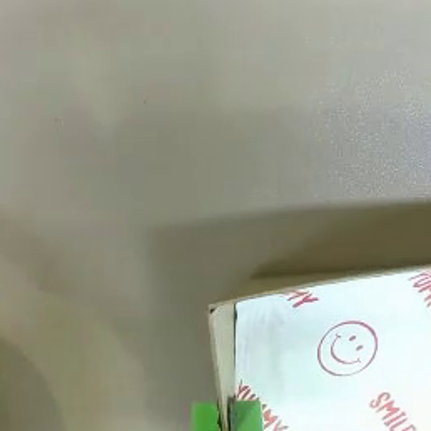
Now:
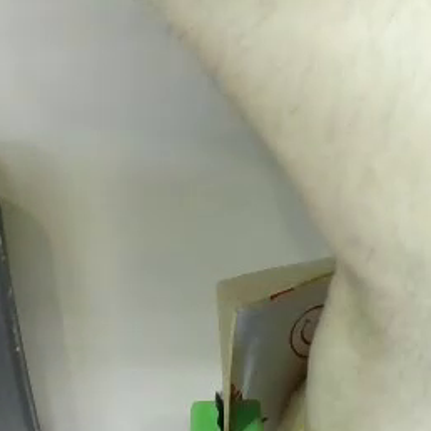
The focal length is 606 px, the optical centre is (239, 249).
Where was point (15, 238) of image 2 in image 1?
out of view
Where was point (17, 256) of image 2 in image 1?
out of view
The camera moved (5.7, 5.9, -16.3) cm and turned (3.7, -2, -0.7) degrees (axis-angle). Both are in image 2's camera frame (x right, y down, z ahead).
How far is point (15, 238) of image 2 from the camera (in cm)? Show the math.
In image 1: out of view, so can't triangulate
Depth by eye ≈ 34.0 cm
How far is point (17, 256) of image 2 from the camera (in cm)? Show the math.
In image 1: out of view, so can't triangulate
Depth by eye ≈ 34.3 cm
